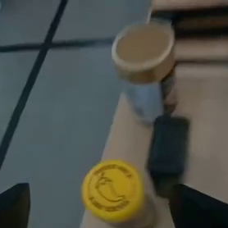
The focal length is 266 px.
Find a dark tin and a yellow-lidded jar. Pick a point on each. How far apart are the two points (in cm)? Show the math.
Dark tin: at (169, 149), depth ≈ 22.7 cm
Yellow-lidded jar: at (119, 197), depth ≈ 20.0 cm
Offset across the image ≈ 5.9 cm
Depth offset = 22.7 - 20.0 = 2.7 cm
Total distance = sqrt(offset across the image^2 + depth offset^2) = sqrt(5.9^2 + 2.7^2) = 6.5 cm
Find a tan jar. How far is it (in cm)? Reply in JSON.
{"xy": [144, 59], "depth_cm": 24.8}
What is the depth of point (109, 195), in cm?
20.2
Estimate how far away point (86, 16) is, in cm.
193.0
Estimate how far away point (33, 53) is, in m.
1.94
